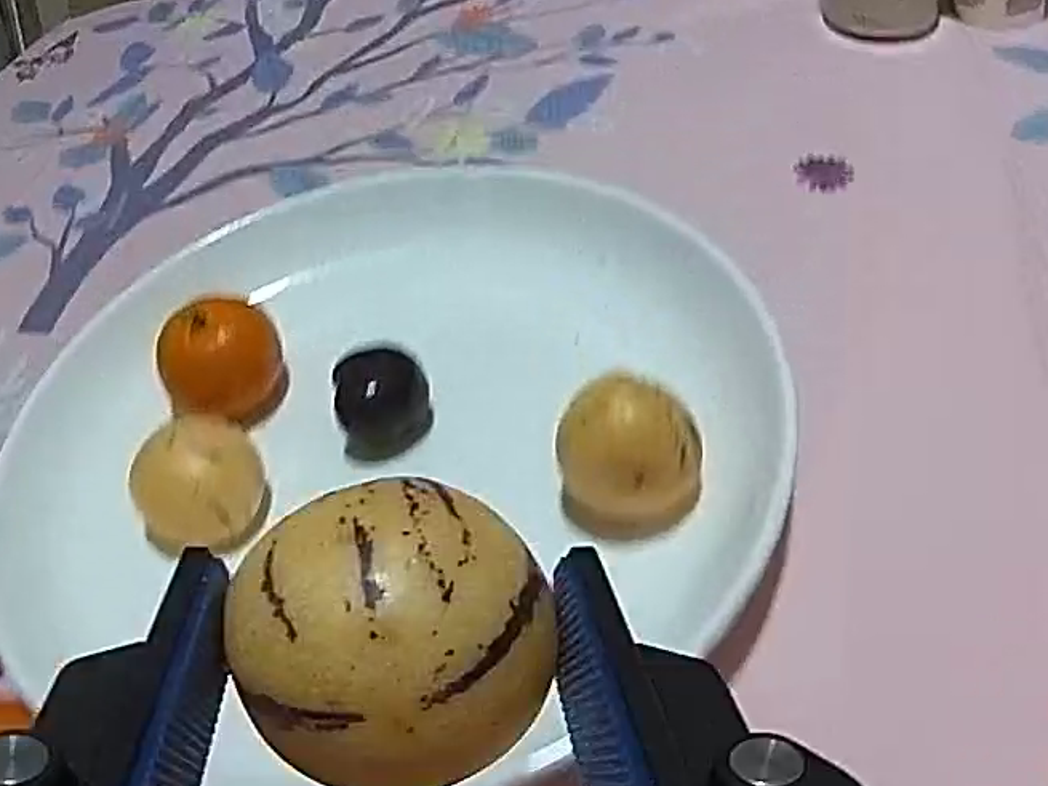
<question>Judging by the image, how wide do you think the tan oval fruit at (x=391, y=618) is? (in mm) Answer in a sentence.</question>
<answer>From the image, the width of the tan oval fruit at (x=391, y=618) is estimated at 39 millimetres.</answer>
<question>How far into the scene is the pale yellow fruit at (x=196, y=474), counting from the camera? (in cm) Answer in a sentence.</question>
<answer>Seen from the camera, the pale yellow fruit at (x=196, y=474) lies at a depth of 29.6 centimetres.</answer>
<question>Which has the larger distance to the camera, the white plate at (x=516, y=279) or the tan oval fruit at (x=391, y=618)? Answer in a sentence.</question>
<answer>Seen from the camera, of the white plate at (x=516, y=279) and the tan oval fruit at (x=391, y=618) the further one is the white plate.</answer>
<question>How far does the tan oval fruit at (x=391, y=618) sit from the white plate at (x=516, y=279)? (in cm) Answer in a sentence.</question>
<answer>The direct distance between the white plate at (x=516, y=279) and the tan oval fruit at (x=391, y=618) works out to 26.6 centimetres.</answer>
